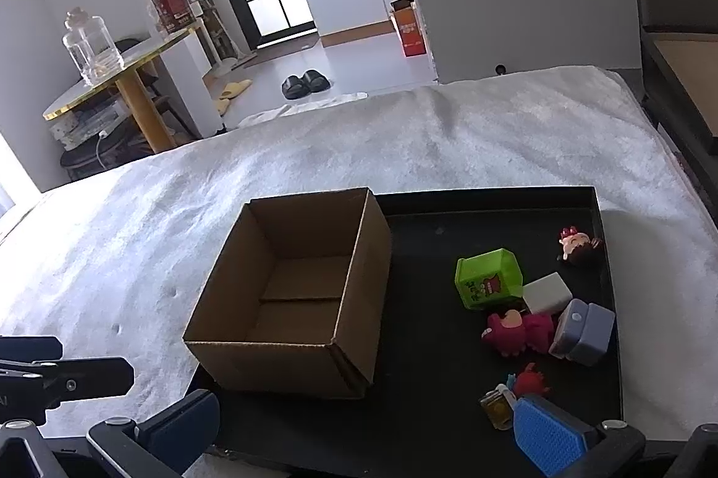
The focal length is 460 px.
Seen from the camera, the small doll lies at a depth of 40.3 cm.
The estimated distance from the black tray at <414, 434> to the lavender block at <584, 332> is 16.0 cm.
Width-wise, the green cube comes in at 5.9 cm.
As the crow flies, the white block at <547, 293> to the green cube at <489, 278> is 6.1 cm.
